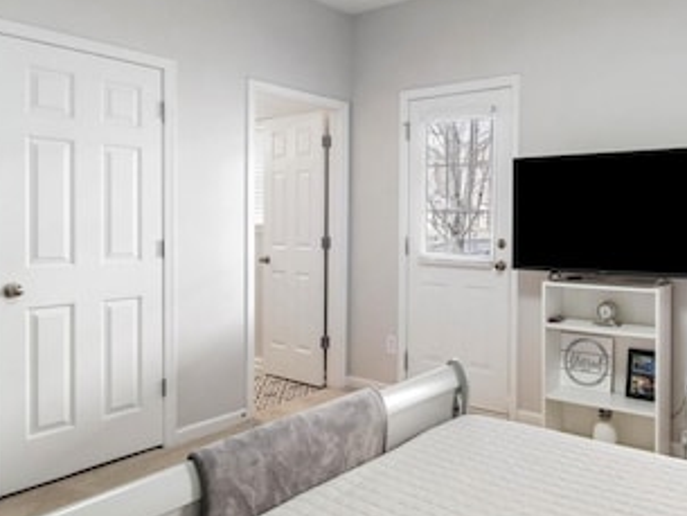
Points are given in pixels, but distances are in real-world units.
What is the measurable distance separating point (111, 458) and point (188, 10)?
243 cm

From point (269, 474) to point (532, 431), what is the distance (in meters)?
0.88

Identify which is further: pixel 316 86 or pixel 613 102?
pixel 316 86

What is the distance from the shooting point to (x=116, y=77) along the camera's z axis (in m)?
3.34

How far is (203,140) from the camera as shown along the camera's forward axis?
371 centimetres

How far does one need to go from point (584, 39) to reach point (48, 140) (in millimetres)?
2777

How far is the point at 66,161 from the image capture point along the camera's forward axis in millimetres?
3220

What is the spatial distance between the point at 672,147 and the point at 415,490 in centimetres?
220

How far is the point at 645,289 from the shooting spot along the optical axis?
9.01 feet

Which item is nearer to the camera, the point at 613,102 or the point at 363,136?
the point at 613,102

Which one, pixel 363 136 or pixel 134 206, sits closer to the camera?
pixel 134 206

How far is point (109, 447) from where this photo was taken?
11.4 ft

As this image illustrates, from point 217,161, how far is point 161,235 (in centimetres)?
55

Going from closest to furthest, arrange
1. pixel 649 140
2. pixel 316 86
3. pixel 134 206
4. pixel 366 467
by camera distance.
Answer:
pixel 366 467
pixel 649 140
pixel 134 206
pixel 316 86

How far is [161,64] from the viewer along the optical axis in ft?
11.4

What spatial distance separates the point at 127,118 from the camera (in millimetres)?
3402

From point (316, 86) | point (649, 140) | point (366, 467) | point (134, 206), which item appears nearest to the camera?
point (366, 467)

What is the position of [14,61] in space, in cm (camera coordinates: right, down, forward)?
(-140, -89, 304)

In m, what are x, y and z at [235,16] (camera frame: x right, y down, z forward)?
(-0.61, -1.47, 3.78)

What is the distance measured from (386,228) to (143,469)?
2.00 meters

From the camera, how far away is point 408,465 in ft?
5.96

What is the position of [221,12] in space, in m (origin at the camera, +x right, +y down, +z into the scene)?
(-0.67, -1.47, 3.71)

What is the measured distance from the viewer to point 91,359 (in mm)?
3363
